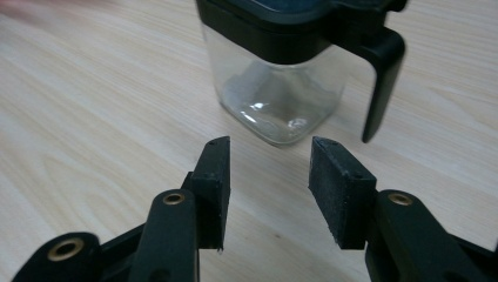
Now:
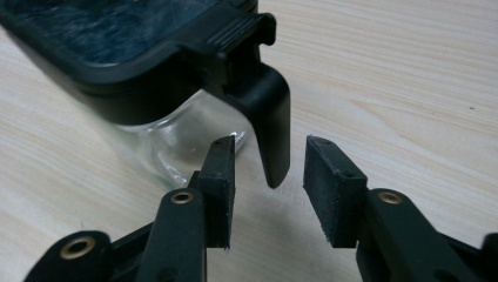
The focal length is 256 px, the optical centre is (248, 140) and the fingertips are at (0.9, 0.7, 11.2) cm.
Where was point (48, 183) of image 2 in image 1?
[168, 126]
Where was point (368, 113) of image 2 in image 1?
[445, 99]
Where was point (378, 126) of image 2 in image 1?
[455, 111]
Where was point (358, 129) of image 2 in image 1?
[435, 112]
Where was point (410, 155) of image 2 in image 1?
[488, 139]
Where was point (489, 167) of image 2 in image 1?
out of view
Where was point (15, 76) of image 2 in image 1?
[135, 45]
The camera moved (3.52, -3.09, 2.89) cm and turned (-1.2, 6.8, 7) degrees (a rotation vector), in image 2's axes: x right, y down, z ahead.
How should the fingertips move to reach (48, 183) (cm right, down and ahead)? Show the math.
In image 1: (168, 126)
Lens distortion: small
With the camera's turn undone = (168, 126) rotated by (1.2, -6.8, -7) degrees = (132, 132)
Parallax in x = 132 − 48 = 84 px
Pixels from centre = 132 − 248 = -116 px
Depth = (focal length × move right − pixels from centre × move ahead) / parallax = (256 × 3.52 − (-116) × 2.89) / 84 = (901.12 − (-335.24)) / 84 = 1236.36 / 84 = 14.7 cm
Right of the camera = (x − centre x) × depth / focal length = (48 − 248) × 14.7 / 256 = -11.5 cm
Down from the camera = (y − centre y) × depth / focal length = (183 − 140) × 14.7 / 256 = 2.5 cm
Offset = (right, down, depth) − fingertips = (-11.5, 2.5, 14.7) − (0.9, 0.7, 11.2) = (-12.4, 1.8, 3.5) cm
Would the fingertips close on that exact spot? no
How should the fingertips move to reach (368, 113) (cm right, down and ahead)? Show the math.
In image 1: (445, 99)
Lens distortion: small
With the camera's turn undone = (445, 99) rotated by (1.2, -6.8, -7) degrees = (395, 77)
Parallax in y = 77 − 113 = -36 px
Pixels from centre = 77 − 140 = -63 px
Depth = (focal length × move down − pixels from centre × move ahead) / parallax = (256 × (-3.09) − (-63) × 2.89) / (-36) = (-791.04 − (-182.07)) / (-36) = -608.97 / (-36) = 16.9 cm
Right of the camera = (x − centre x) × depth / focal length = (368 − 248) × 16.9 / 256 = 7.9 cm
Down from the camera = (y − centre y) × depth / focal length = (113 − 140) × 16.9 / 256 = -1.8 cm
Offset = (right, down, depth) − fingertips = (7.9, -1.8, 16.9) − (0.9, 0.7, 11.2) = (7.0, -2.5, 5.7) cm
Would the fingertips close on that exact spot? no
